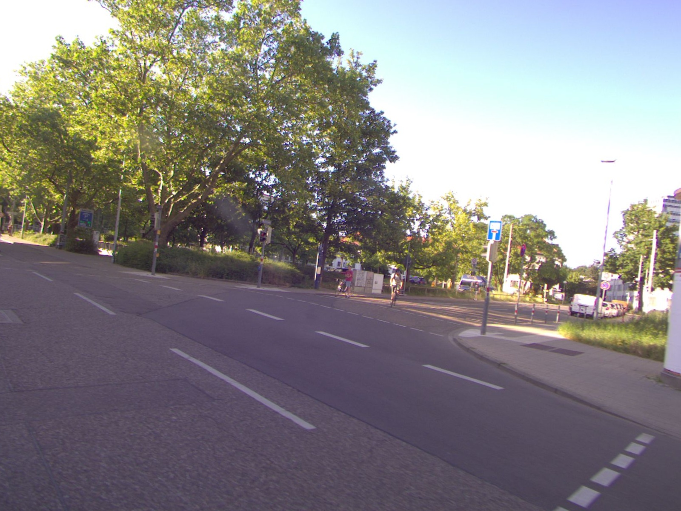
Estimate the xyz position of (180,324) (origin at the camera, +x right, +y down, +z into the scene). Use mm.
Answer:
(-3224, 1330, 8312)

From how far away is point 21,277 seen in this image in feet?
40.7

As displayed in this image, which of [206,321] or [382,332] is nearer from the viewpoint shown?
[206,321]

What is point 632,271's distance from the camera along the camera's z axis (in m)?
74.7

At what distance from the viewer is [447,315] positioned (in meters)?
20.1

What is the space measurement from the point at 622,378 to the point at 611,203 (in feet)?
54.8

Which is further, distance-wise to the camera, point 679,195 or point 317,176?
point 317,176

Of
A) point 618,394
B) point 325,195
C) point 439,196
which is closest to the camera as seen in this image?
point 618,394

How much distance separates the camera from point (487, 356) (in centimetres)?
968

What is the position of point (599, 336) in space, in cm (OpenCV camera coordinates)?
(860, 258, 1414)

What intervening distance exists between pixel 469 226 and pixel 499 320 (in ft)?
83.5

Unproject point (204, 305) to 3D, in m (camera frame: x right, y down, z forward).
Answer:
(-3.74, 1.33, 11.37)

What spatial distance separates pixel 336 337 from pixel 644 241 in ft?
265

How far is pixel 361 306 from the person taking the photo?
17.9m

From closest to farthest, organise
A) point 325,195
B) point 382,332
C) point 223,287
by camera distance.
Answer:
point 382,332
point 223,287
point 325,195

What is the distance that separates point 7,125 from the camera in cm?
3369

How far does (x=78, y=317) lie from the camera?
744cm

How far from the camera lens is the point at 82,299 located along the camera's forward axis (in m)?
9.54

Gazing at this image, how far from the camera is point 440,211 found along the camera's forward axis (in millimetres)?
45320

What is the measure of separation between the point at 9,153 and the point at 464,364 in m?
42.1

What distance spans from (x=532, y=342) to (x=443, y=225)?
26279mm

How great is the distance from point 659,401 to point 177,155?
2150 centimetres

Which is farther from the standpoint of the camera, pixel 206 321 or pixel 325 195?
pixel 325 195
